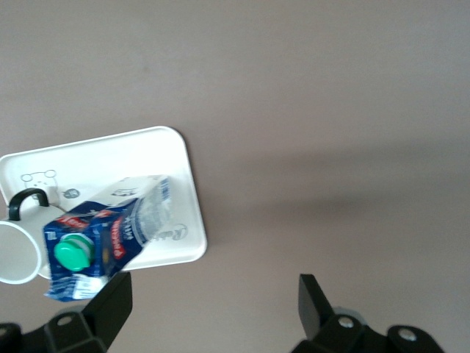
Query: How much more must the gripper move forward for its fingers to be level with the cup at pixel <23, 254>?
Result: About 0.279m.
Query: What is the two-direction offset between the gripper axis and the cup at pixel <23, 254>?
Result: Left 0.326m and down 0.095m.
